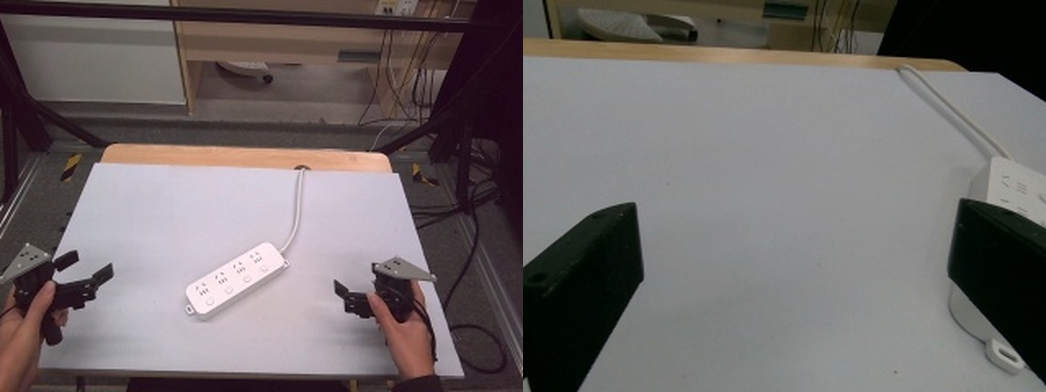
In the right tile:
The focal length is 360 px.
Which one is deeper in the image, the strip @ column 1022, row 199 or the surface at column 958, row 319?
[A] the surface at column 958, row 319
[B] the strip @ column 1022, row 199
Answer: B
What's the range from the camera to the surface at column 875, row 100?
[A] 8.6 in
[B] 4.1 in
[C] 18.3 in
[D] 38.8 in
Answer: C
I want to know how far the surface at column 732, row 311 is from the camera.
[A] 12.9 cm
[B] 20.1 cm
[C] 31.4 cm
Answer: B
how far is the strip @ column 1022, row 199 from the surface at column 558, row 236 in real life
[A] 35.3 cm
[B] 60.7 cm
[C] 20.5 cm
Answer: A
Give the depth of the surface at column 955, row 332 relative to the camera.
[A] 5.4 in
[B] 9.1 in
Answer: B
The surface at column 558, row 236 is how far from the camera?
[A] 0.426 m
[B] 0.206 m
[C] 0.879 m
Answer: B
